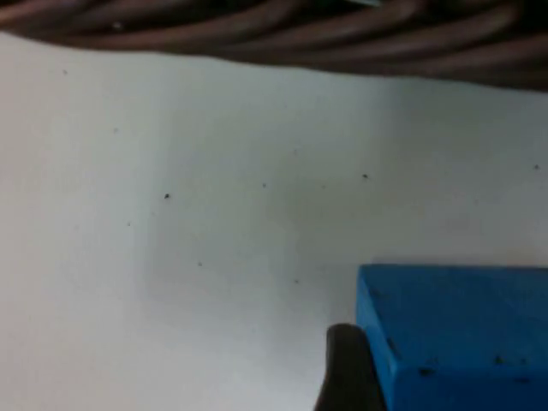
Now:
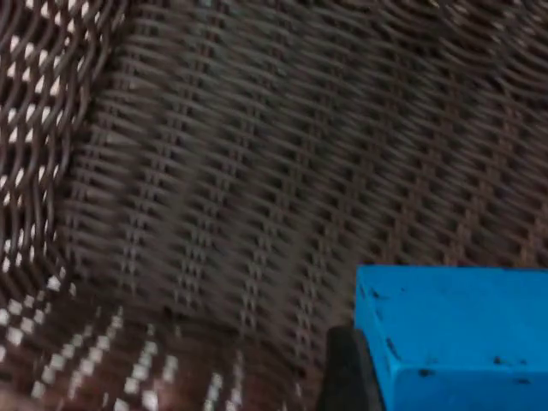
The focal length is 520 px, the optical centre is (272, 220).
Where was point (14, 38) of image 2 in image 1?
out of view
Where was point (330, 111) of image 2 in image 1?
out of view
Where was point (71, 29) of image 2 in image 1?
out of view
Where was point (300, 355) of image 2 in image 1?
out of view
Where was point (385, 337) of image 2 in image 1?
on the gripper
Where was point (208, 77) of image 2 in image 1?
out of view
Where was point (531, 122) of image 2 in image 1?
out of view
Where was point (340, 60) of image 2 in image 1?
out of view
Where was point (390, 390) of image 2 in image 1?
on the gripper
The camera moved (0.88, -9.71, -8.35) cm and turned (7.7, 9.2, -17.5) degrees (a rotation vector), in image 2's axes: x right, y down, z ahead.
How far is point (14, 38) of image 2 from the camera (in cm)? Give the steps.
In image 1: out of view, so can't triangulate
Depth by eye ≈ 16.6 cm
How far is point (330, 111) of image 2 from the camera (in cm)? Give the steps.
In image 1: out of view, so can't triangulate
Depth by eye ≈ 19.1 cm
